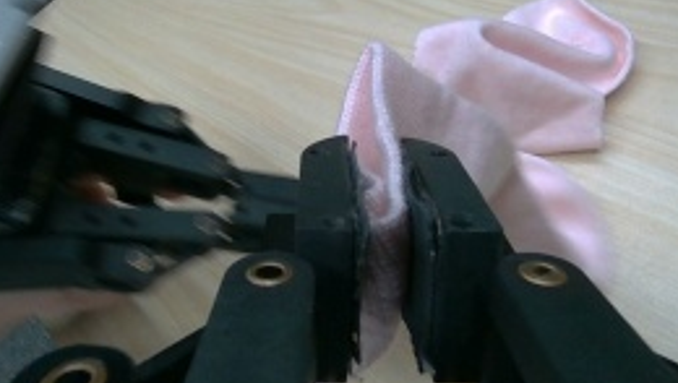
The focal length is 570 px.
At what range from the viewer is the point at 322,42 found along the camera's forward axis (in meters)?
0.324

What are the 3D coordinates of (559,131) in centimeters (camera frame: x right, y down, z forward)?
(8.8, -2.4, 22.8)

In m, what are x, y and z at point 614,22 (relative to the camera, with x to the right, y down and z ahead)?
(0.121, -0.075, 0.246)

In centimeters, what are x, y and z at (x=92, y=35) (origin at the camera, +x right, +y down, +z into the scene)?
(-19.0, -12.1, 42.3)

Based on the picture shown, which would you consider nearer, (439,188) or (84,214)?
(439,188)

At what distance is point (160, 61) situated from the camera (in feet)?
1.217

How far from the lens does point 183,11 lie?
39.7cm

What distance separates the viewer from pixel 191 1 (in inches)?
15.78

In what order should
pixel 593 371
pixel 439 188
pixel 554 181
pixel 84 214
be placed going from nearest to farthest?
pixel 593 371 → pixel 439 188 → pixel 84 214 → pixel 554 181

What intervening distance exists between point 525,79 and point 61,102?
165mm

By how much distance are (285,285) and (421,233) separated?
2.4 centimetres

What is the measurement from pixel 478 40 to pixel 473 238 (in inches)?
6.25

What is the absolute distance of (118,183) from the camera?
0.597 feet

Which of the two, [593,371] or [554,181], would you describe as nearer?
[593,371]

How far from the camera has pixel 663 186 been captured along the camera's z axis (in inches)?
8.37

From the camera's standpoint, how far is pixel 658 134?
22.5 centimetres

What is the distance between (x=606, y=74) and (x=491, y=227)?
0.198m

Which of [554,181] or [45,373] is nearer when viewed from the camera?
[45,373]

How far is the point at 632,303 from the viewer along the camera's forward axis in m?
0.195

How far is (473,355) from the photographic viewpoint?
0.265ft

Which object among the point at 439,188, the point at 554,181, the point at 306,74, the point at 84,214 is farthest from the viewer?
the point at 306,74
